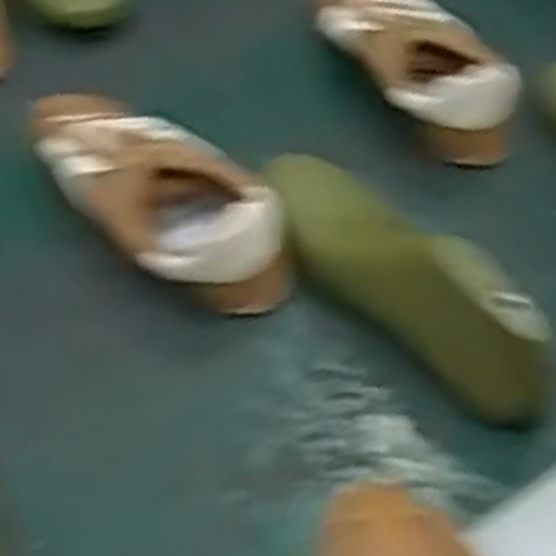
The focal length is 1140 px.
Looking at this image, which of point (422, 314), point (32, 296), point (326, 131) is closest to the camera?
point (422, 314)

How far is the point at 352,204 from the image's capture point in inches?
29.98

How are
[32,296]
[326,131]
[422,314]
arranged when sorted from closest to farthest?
[422,314], [32,296], [326,131]

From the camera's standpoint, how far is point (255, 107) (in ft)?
3.130

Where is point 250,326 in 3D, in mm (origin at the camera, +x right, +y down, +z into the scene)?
(-18, 32, 776)

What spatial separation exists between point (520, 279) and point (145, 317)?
0.294 metres

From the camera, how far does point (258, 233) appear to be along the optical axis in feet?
2.445

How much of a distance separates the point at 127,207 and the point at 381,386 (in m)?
0.205

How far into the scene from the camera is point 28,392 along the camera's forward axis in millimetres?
756

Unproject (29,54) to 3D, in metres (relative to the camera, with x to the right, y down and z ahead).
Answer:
(-0.206, -0.186, 0.949)

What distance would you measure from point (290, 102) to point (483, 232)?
0.203 metres

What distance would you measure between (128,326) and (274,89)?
285 mm

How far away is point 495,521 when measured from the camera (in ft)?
2.104

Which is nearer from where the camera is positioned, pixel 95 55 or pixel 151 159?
pixel 151 159

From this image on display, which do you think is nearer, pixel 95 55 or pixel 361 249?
pixel 361 249

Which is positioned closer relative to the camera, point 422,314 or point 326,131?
point 422,314

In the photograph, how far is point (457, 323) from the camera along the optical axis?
0.692 m

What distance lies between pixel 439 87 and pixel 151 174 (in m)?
0.229

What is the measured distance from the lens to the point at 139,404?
755 millimetres

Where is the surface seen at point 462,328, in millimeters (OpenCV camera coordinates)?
(112, 31, 691)

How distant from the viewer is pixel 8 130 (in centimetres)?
88.5

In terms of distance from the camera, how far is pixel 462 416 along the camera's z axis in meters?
0.731

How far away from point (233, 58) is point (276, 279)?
28.9cm
